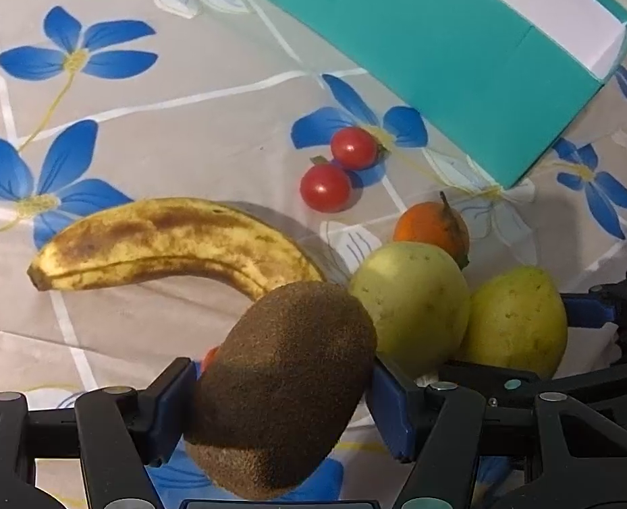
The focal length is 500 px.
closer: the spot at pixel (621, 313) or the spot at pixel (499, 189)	the spot at pixel (621, 313)
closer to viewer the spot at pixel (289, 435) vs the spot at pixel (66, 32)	the spot at pixel (289, 435)
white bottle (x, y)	not in view
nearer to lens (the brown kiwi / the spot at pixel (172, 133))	the brown kiwi
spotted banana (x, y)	(167, 248)
